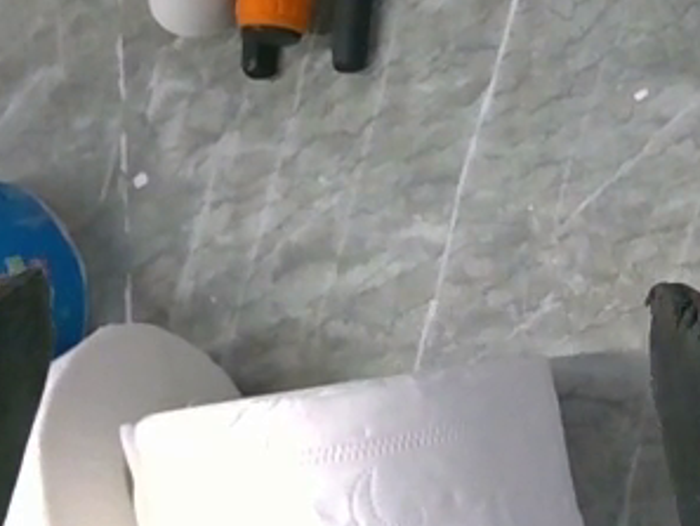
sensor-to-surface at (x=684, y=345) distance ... 131 mm
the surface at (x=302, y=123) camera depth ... 367 mm
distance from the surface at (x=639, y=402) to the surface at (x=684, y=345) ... 176 mm
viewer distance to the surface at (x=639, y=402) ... 299 mm
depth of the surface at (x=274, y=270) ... 372 mm
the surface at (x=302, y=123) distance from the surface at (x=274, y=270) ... 54 mm
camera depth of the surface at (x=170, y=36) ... 404 mm
